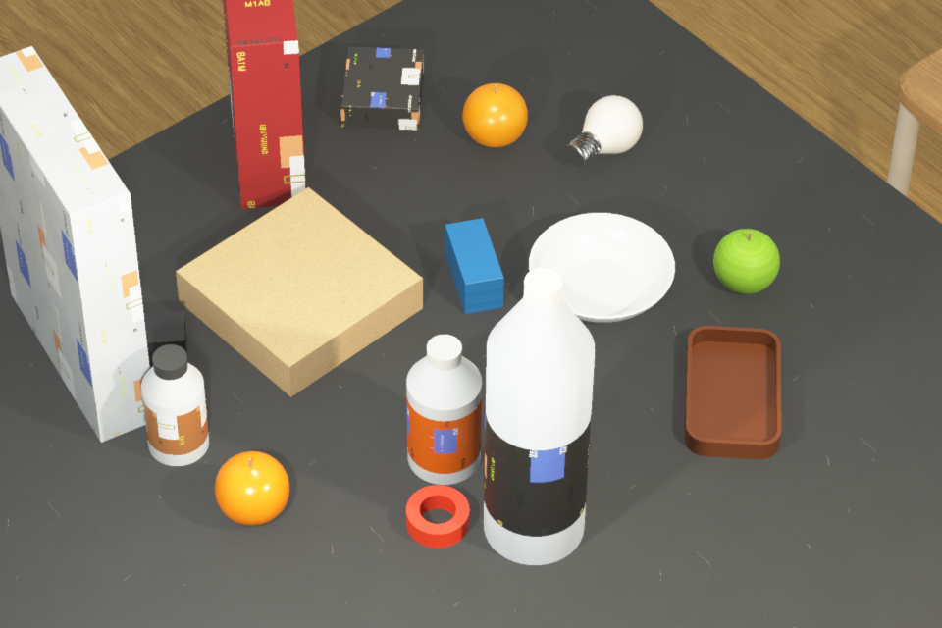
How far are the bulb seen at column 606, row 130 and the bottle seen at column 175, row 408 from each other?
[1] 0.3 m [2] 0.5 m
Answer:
[2] 0.5 m
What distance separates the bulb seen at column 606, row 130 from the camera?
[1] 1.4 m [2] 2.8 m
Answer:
[2] 2.8 m
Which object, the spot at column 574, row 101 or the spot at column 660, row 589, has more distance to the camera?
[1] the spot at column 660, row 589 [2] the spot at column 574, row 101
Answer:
[2] the spot at column 574, row 101
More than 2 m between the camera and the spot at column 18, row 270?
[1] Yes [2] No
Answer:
[1] Yes
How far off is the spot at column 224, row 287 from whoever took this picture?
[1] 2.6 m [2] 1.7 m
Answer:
[1] 2.6 m
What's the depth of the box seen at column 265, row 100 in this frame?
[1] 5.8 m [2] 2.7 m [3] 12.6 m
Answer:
[2] 2.7 m
